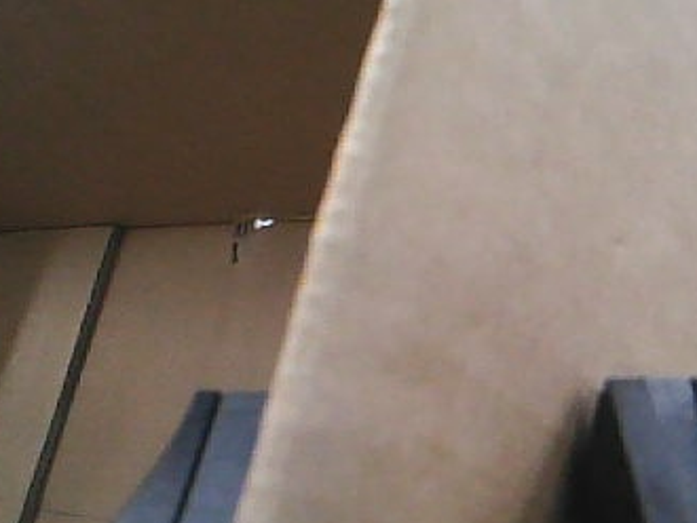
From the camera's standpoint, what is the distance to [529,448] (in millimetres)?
101

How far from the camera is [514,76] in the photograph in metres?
0.099

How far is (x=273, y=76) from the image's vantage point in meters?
0.309

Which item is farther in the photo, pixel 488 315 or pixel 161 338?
pixel 161 338

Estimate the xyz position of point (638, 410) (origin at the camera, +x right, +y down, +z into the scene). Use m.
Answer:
(0.028, 0.014, 0.101)

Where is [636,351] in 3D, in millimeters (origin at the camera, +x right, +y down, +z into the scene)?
(34, 11, 124)

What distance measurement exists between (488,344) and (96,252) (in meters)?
0.364

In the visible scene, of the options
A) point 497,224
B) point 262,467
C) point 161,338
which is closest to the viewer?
point 262,467

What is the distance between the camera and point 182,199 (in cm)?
39.6

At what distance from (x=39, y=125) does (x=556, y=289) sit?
294mm

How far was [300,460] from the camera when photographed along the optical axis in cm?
7.7

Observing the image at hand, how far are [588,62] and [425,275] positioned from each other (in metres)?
0.039

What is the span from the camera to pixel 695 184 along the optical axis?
0.142m

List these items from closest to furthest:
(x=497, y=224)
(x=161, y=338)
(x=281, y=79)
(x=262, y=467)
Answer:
(x=262, y=467) < (x=497, y=224) < (x=281, y=79) < (x=161, y=338)

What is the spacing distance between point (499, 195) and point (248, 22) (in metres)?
0.198

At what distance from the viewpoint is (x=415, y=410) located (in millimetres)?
86

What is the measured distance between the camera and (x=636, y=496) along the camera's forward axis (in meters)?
0.092

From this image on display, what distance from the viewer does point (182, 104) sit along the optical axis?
1.108ft

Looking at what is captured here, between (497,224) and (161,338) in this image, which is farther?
(161,338)

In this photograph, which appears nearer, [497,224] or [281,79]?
[497,224]

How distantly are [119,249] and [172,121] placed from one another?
103mm

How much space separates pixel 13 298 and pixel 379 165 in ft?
1.307

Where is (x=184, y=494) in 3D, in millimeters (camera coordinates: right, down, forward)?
(-14, 20, 95)
